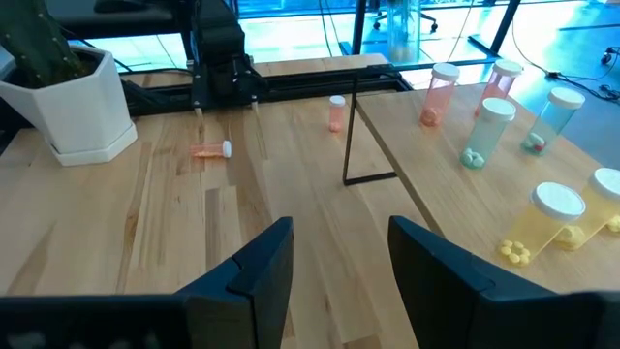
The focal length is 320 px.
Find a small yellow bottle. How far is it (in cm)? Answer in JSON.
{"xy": [556, 207], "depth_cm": 18.0}
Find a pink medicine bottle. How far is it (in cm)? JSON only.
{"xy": [447, 72], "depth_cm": 30.5}
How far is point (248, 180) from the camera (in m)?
0.48
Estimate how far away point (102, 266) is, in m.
0.37
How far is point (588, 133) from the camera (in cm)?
206.6
